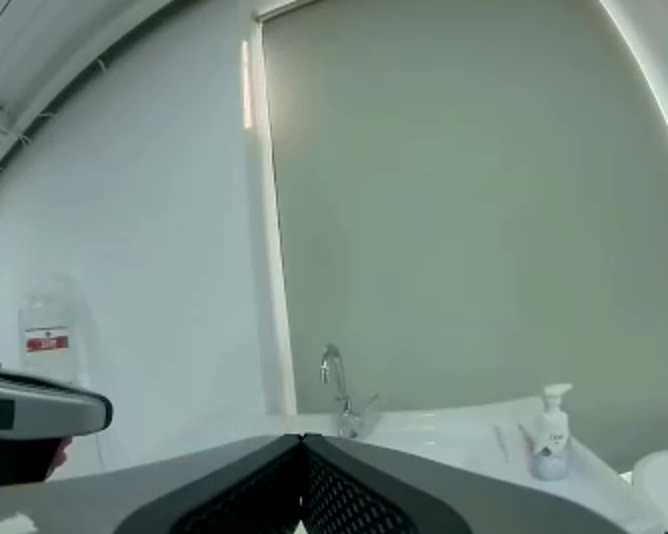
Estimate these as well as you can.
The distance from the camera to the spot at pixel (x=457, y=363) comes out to 849 mm.
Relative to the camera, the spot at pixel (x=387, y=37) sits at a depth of 1047 mm.
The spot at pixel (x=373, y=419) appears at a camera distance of 750 mm.
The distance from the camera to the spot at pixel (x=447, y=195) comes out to 921 mm.
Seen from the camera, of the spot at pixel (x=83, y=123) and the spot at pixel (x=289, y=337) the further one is the spot at pixel (x=83, y=123).
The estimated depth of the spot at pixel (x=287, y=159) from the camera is 1087 mm.
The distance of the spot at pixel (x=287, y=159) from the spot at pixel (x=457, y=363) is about 904 mm.
